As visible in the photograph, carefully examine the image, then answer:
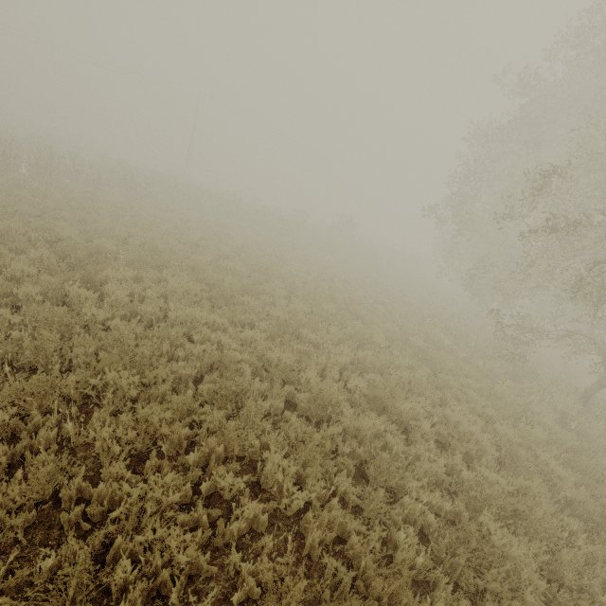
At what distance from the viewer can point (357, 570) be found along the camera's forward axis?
140 inches

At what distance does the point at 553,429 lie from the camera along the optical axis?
789 cm

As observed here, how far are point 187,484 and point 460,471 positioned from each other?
4818mm

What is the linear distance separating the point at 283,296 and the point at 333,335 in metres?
3.09

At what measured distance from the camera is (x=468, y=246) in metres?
22.6

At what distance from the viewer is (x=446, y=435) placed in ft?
21.2

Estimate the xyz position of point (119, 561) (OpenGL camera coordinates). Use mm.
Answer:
(-1676, -2360, -2771)

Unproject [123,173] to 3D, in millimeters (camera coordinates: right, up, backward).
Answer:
(-12362, 8904, -20875)

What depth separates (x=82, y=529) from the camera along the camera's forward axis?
10.3ft

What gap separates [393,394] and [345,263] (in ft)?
50.5

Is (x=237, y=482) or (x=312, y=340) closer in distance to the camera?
(x=237, y=482)

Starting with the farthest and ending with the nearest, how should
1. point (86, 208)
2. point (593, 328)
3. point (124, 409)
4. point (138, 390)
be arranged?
point (86, 208) → point (593, 328) → point (138, 390) → point (124, 409)

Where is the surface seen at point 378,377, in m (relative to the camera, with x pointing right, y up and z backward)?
(1.81, -1.79, -7.29)

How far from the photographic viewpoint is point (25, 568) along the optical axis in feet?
8.29

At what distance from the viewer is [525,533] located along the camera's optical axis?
464 cm

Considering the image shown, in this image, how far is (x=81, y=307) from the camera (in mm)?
6520

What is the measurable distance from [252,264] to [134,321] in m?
7.74

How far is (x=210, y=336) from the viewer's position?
6855mm

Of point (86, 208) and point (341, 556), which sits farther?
point (86, 208)

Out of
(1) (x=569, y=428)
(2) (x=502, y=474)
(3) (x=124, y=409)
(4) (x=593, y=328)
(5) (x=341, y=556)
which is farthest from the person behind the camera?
(4) (x=593, y=328)

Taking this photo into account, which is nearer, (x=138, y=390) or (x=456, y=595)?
(x=456, y=595)

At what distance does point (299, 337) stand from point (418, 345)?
456 cm

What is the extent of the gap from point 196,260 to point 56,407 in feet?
23.5
